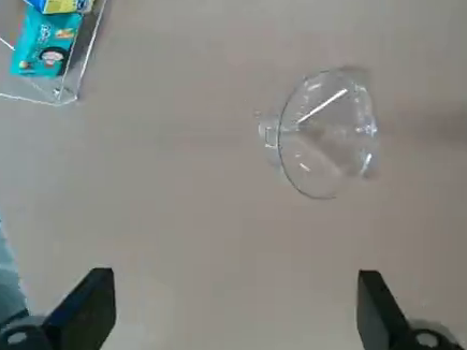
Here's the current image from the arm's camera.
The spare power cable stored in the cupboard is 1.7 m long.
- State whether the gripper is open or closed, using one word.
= Open
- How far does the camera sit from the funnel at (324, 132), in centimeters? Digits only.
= 42
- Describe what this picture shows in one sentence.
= A clear, funnel-like object lies on a pale surface between two black gripper fingers, with a transparent tray holding colourful packets in the upper left corner.
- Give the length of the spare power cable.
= 1.7 m
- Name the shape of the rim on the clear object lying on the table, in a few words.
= Round, like a circle
